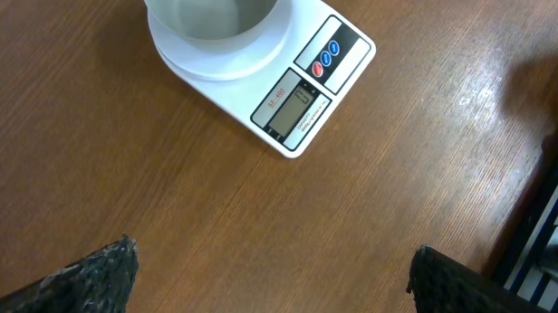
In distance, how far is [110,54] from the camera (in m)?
0.323

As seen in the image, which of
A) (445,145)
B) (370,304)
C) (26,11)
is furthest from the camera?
(26,11)

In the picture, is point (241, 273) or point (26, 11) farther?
point (26, 11)

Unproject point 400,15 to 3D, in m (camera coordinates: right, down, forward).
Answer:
(0.137, -0.159, 0.329)

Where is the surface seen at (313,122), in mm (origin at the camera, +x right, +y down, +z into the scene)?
(35, -34, 296)

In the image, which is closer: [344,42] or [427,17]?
[344,42]

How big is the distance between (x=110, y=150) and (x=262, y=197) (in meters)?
0.167

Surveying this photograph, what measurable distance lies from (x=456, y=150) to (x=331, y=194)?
142mm

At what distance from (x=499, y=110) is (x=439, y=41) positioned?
9.9 cm

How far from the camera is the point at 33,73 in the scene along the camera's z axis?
320 mm

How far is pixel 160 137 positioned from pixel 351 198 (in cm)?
20.9

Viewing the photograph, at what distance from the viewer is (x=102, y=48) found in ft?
1.063

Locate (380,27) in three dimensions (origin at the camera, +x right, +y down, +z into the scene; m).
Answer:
(0.114, -0.144, 0.327)

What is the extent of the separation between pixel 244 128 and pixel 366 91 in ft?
0.450

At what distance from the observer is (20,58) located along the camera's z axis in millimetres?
323

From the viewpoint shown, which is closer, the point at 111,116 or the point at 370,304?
the point at 370,304

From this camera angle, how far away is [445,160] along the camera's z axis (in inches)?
12.10

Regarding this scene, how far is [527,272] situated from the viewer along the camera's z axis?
0.278 meters

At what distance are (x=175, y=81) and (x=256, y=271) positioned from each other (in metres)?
0.218

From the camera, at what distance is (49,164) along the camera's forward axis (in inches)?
12.06

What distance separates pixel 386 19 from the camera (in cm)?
32.9

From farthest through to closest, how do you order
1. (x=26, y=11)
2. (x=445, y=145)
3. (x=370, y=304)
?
(x=26, y=11)
(x=445, y=145)
(x=370, y=304)

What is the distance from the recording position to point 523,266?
0.914ft
